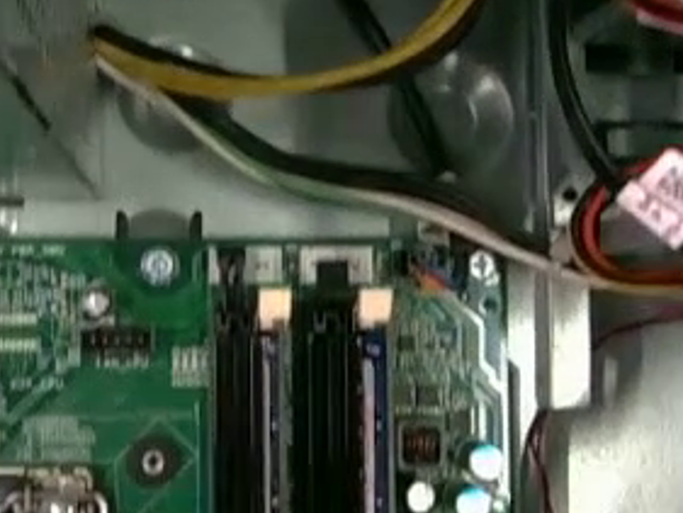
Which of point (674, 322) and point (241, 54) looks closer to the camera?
point (241, 54)

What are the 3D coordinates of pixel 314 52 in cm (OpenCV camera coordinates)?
(-0.7, -4.8, 23.0)

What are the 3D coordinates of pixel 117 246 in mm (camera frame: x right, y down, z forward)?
(-50, -2, 210)

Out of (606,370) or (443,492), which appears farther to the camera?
(606,370)

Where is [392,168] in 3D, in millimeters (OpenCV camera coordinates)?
(12, -21, 231)

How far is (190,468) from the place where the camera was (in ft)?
0.691

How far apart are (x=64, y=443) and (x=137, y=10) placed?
10.2cm

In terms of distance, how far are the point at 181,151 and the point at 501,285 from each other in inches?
3.16

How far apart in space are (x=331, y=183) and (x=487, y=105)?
0.157 ft

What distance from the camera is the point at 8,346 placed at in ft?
0.672

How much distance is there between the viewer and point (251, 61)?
0.747ft

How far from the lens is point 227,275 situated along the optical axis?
8.29 inches

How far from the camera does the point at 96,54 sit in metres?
0.199

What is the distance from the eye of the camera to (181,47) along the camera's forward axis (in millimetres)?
225

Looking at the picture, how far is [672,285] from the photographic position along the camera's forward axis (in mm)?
207

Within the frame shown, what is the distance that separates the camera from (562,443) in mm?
241

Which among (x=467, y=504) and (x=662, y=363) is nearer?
(x=467, y=504)

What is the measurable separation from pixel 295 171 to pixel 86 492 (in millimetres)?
83

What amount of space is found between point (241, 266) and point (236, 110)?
39 mm

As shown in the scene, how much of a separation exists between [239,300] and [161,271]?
18 millimetres

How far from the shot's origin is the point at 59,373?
0.677 feet
